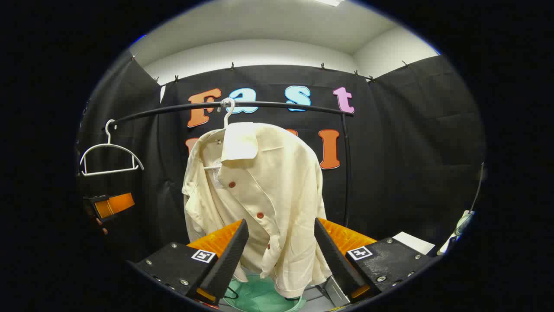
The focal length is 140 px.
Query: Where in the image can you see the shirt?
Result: column 259, row 195
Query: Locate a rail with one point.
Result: column 281, row 105
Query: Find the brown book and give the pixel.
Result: I don't see a brown book.
